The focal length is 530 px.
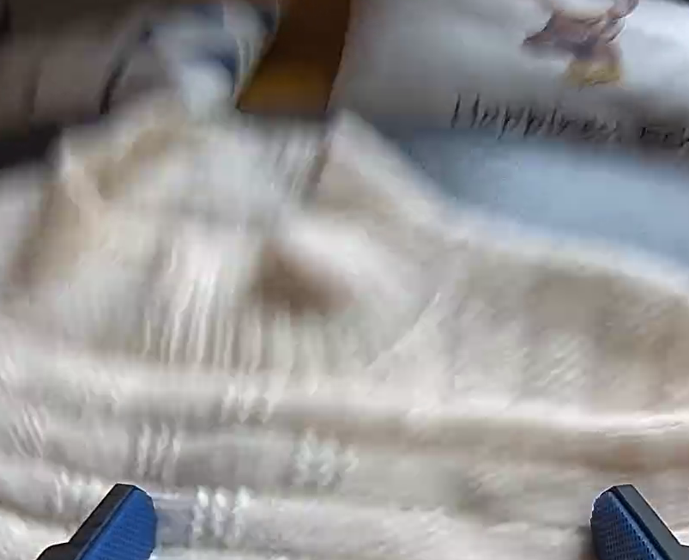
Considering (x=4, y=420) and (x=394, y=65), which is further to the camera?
(x=394, y=65)

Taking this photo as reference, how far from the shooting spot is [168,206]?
166mm

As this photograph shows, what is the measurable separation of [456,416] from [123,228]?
11.8 centimetres

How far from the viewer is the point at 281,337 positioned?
0.437 ft

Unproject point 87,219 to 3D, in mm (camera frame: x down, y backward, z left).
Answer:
(-22, -163, 87)

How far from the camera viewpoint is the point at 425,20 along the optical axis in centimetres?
47.7

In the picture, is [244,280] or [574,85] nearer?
[244,280]

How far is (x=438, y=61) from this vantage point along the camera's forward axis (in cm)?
45.7

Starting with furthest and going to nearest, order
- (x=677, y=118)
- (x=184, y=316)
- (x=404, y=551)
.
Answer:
(x=677, y=118)
(x=184, y=316)
(x=404, y=551)

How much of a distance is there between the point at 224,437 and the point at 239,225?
68 millimetres

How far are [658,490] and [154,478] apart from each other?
0.386 feet

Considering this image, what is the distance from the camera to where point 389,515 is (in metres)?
0.103

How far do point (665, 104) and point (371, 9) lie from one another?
31.4cm

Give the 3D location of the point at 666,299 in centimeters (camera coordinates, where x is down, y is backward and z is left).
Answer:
(0.4, -12.6, -8.9)

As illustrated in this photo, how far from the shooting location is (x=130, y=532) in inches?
3.65

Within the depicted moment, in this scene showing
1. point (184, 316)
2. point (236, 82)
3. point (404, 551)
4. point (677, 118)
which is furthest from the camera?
point (236, 82)

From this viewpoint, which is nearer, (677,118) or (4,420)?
(4,420)

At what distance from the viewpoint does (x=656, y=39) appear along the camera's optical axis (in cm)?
43.6

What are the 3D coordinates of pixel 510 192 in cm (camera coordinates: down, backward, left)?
(-3.5, -19.8, -6.4)

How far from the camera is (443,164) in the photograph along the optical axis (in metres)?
0.210

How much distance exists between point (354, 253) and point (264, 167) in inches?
2.00

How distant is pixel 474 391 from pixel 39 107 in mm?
572

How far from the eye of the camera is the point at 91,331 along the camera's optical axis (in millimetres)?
138
